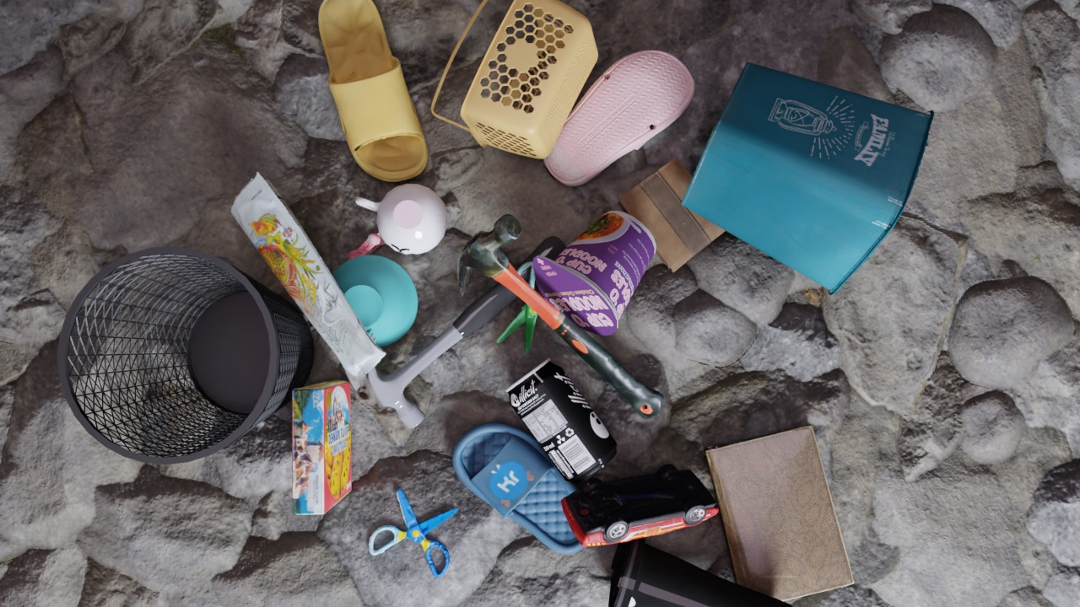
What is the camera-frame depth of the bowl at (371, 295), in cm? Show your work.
Edge pixels: (349, 259), (398, 340)
Physical span parallel to the image plane ≈ 12.0 cm
Apparent span = √((398 − 349)² + (340 − 259)²) = 95 px
Focal length ≈ 770 px
Depth = focal length × physical span / apparent span = 770 × 12.0 / 95 = 97.3 cm
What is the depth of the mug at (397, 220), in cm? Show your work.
Edge pixels: (355, 203), (444, 203)
Physical span parallel to the image plane ≈ 11.4 cm
Apparent span = 444 − 355 = 89 px
Depth = focal length × physical span / apparent span = 770 × 11.4 / 89 = 98.6 cm
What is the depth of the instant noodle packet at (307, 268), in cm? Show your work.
Edge pixels: (244, 187), (372, 370)
Physical span parallel to the image plane ≈ 27.5 cm
Apparent span = √((372 − 244)² + (370 − 187)²) = 223 px
Depth = focal length × physical span / apparent span = 770 × 27.5 / 223 = 95.0 cm
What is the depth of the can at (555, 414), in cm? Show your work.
Edge pixels: (526, 373), (598, 471)
Physical span parallel to the image plane ≈ 15.2 cm
Apparent span = √((598 − 526)² + (471 − 373)²) = 122 px
Depth = focal length × physical span / apparent span = 770 × 15.2 / 122 = 95.9 cm
